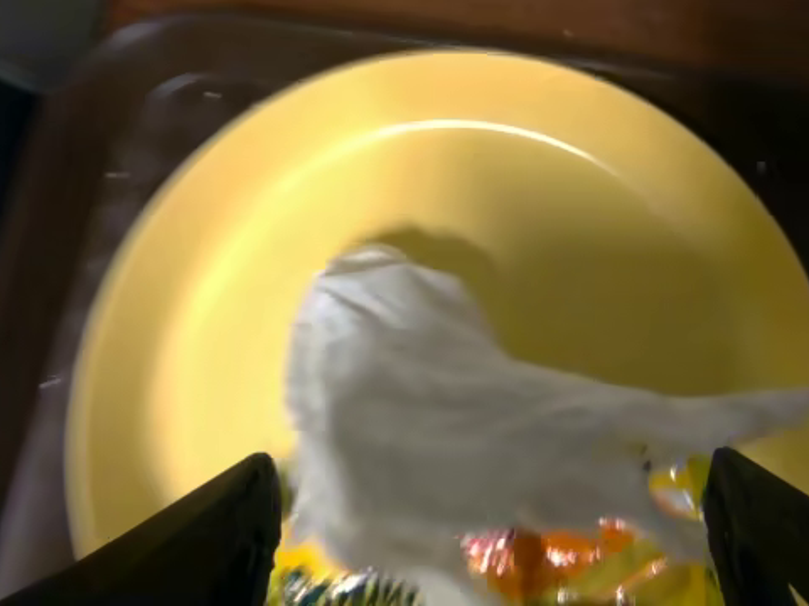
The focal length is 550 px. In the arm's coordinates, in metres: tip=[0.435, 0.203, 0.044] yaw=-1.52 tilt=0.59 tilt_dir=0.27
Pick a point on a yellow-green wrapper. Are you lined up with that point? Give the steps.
Yellow-green wrapper: at (536, 564)
Going straight down, the gripper lands at: (508, 462)
Error right in the picture: about 0.008 m
Error up in the picture: about -0.020 m
Picture right, in the arm's axes = (cos(yaw), sin(yaw)) = (cos(-1.52), sin(-1.52)) = (0.051, -0.999)
Picture up, in the arm's axes = (-sin(yaw), cos(yaw)) = (0.999, 0.051)
Move = error right * picture right + error up * picture up = 0.008 * (0.051, -0.999) + (-0.020) * (0.999, 0.051) = (-0.020, -0.009) m
Target = tip + move = (0.435, 0.203) + (-0.020, -0.009) = (0.415, 0.194) m
Length of the move = sqrt((-0.020)^2 + (-0.009)^2) = 0.022 m
Lined up (within 0.02 m)? 0.022 >= 0.02, so no
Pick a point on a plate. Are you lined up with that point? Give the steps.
Plate: at (201, 303)
Going straight down, the gripper lands at: (508, 462)
Error right in the picture: about -0.087 m
Error up in the picture: about 0.042 m
Picture right, in the arm's axes = (cos(yaw), sin(yaw)) = (cos(-1.52), sin(-1.52)) = (0.051, -0.999)
Picture up, in the arm's axes = (-sin(yaw), cos(yaw)) = (0.999, 0.051)
Move = error right * picture right + error up * picture up = -0.087 * (0.051, -0.999) + 0.042 * (0.999, 0.051) = (0.038, 0.089) m
Target = tip + move = (0.435, 0.203) + (0.038, 0.089) = (0.473, 0.292) m
Length of the move = sqrt(0.038^2 + 0.089^2) = 0.097 m
Lined up (within 0.02 m)? 0.097 >= 0.02, so no
